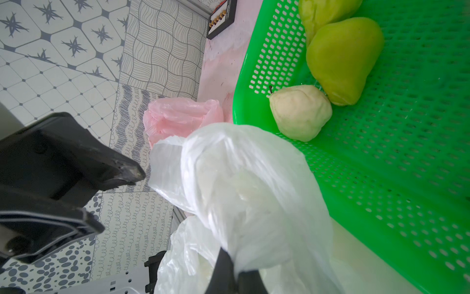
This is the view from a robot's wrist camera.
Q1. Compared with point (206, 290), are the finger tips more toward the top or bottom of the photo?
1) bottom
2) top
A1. 2

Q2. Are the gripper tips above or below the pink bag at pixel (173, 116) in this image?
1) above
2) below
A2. 2

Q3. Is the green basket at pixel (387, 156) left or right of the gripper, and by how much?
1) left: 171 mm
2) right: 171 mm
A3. 2

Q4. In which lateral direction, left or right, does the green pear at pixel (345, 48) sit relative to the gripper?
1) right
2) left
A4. 1

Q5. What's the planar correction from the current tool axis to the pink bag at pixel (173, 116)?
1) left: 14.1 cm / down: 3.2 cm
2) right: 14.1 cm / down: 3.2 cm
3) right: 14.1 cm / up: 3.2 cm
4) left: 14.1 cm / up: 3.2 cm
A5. 1

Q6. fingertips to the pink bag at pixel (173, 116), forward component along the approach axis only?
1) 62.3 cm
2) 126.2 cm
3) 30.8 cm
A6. 3

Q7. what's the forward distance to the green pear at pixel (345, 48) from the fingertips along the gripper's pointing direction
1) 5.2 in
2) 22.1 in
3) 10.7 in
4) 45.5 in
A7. 1

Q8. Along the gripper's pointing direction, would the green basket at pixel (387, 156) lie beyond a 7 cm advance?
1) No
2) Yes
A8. 2

